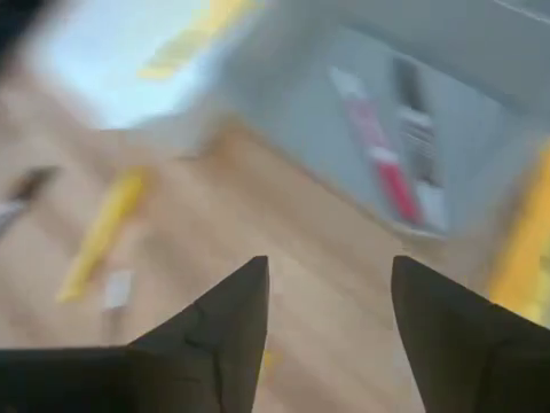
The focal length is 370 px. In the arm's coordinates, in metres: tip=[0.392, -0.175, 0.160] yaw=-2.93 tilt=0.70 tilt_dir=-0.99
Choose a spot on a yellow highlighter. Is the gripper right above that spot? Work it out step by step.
Yellow highlighter: at (124, 194)
Spot straight below the gripper: (381, 298)
Error right in the picture ≈ -0.221 m
Error up in the picture ≈ 0.093 m
Picture right, in the arm's axes = (cos(yaw), sin(yaw)) = (cos(-2.93), sin(-2.93)) = (-0.978, -0.210)
Picture up, in the arm's axes = (-sin(yaw), cos(yaw)) = (0.210, -0.978)
Move = error right × picture right + error up × picture up = -0.221 × (-0.978, -0.210) + 0.093 × (0.210, -0.978) = (0.236, -0.045) m
New position = tip + move = (0.392, -0.175) + (0.236, -0.045) = (0.628, -0.220) m
Distance to move = √(0.236² + (-0.045)²) = 0.240 m
Lined up (within 0.02 m)? 0.240 ≥ 0.02, so no
